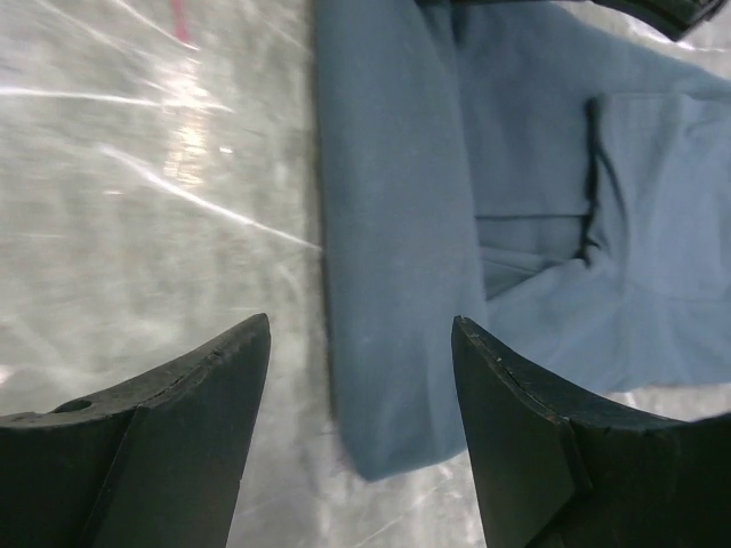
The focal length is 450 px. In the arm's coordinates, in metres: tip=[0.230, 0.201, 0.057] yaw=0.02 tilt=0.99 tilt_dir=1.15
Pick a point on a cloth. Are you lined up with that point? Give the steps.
Cloth: pixel (463, 183)
Where the gripper would land, going straight down: (298, 313)
Offset right in the image ≈ 0.068 m
Offset up in the image ≈ 0.058 m
Image right, in the arm's axes = (cos(yaw), sin(yaw)) = (cos(0.02), sin(0.02)) = (1.000, 0.020)
Image up, in the arm's axes = (-sin(yaw), cos(yaw)) = (-0.020, 1.000)
Move = offset right × image right + offset up × image up = 0.068 × (1.000, 0.020) + 0.058 × (-0.020, 1.000) = (0.067, 0.059) m
Target = tip + move = (0.230, 0.201) + (0.067, 0.059) = (0.297, 0.260) m
Distance to move = √(0.067² + 0.059²) = 0.089 m
Lined up (within 0.02 m)? 0.089 ≥ 0.02, so no
